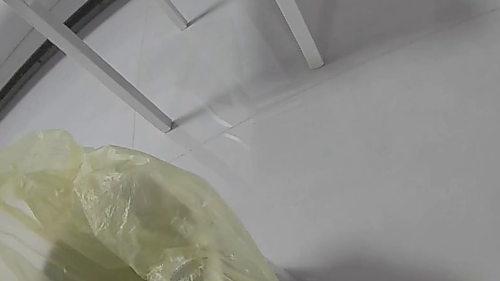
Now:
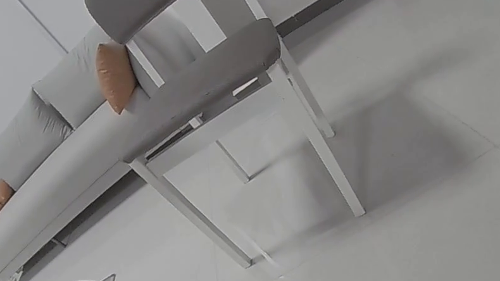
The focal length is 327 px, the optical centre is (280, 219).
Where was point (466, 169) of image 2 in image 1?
[472, 23]
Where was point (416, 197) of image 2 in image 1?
[398, 50]
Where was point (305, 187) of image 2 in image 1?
[252, 31]
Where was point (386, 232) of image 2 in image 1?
[349, 91]
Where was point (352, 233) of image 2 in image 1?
[304, 90]
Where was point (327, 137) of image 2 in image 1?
out of view
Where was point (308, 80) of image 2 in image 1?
out of view
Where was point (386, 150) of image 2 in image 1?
out of view
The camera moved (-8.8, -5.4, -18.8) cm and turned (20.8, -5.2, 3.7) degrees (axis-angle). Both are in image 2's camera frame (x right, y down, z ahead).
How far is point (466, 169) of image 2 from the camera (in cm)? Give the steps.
Same point in image 1: (472, 23)
Lens distortion: too large to triangulate
Depth ~ 68.1 cm
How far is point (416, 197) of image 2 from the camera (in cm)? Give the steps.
Same point in image 1: (398, 50)
Lens distortion: too large to triangulate
Depth ~ 71.5 cm
